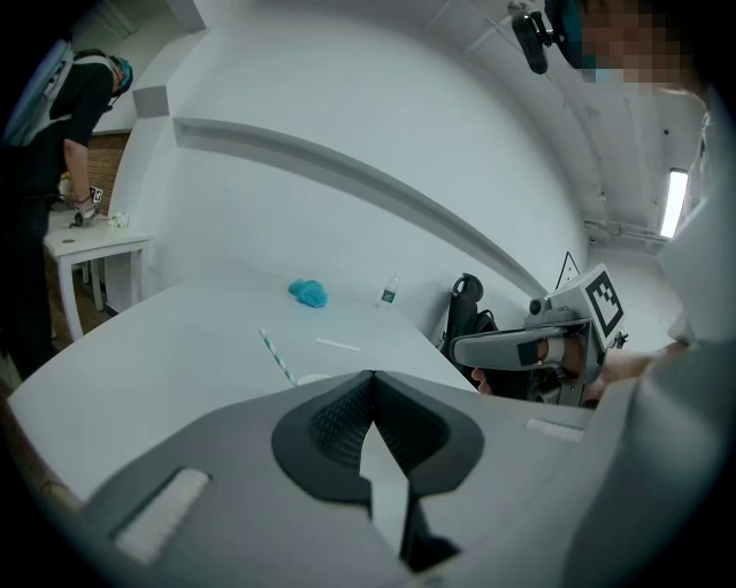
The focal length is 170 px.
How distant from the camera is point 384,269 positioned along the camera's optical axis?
3.901 ft

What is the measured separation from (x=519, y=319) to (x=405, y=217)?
6.906ft

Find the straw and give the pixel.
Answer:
(276,356)

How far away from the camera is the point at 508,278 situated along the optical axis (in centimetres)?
158.2

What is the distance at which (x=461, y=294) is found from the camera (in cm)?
111.6

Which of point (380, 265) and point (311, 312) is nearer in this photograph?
point (311, 312)

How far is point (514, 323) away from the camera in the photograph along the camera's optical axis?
6.112 ft

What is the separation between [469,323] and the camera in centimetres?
93.9

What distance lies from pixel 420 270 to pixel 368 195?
0.64 metres

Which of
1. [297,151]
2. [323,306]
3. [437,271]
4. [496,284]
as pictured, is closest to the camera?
[323,306]

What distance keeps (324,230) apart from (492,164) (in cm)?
138.1

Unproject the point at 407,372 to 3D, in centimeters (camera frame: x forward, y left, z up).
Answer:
(46.9, -11.0, -23.8)

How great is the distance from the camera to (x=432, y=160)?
897mm

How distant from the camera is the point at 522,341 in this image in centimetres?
11.9

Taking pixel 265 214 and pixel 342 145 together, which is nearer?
pixel 342 145

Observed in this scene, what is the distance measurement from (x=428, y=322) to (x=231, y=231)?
1585 mm

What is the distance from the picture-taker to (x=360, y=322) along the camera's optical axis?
2.312ft

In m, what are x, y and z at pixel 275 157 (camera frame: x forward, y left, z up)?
(0.807, 0.562, 0.797)
